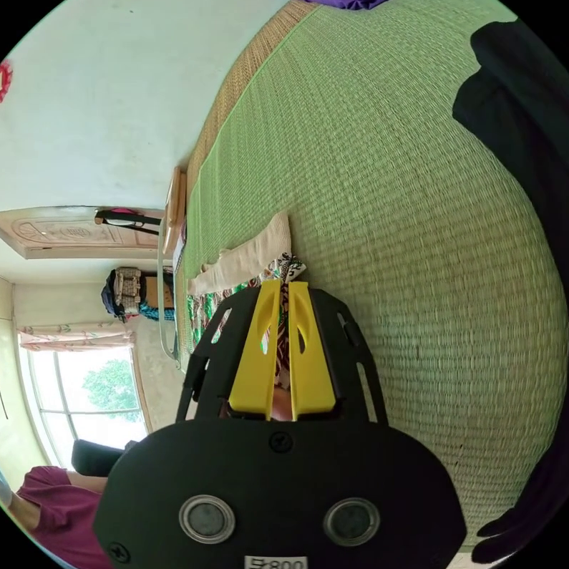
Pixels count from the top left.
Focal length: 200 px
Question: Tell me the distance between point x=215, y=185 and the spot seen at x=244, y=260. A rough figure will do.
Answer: 321 mm

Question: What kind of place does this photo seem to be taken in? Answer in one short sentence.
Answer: It is taken indoors, in a room with a window and pale walls.

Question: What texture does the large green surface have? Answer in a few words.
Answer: A woven, straw-like texture

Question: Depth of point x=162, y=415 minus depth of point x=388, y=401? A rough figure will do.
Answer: 2384 mm

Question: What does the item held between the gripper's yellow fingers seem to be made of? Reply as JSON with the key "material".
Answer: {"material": "fabric"}

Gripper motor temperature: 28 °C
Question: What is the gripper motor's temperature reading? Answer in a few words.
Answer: 28 °C

